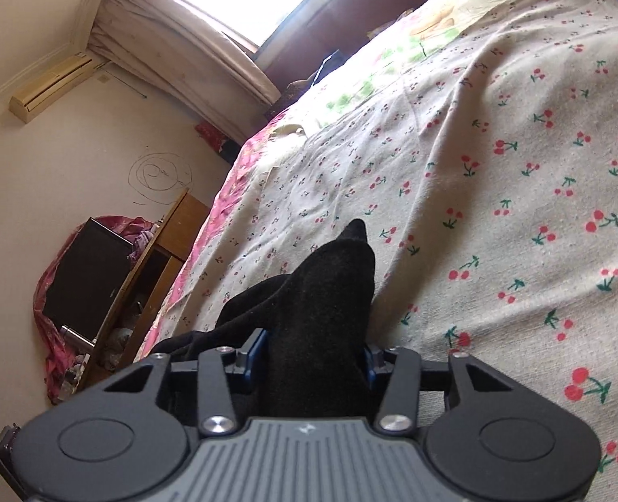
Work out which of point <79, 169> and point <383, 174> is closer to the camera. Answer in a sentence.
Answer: The nearer one is point <383, 174>.
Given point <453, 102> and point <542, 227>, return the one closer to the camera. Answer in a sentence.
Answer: Pretty sure it's point <542, 227>.
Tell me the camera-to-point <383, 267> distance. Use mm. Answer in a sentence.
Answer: Point <383, 267> sits about 195mm away.
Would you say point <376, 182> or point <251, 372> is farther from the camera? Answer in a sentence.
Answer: Point <376, 182> is further away.
